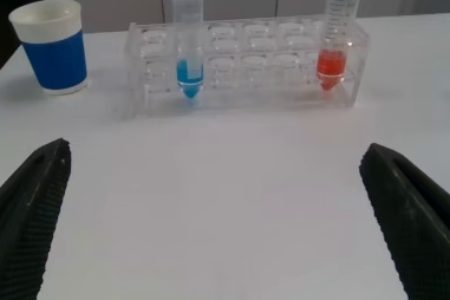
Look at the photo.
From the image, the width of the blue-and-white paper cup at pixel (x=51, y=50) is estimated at 63mm.
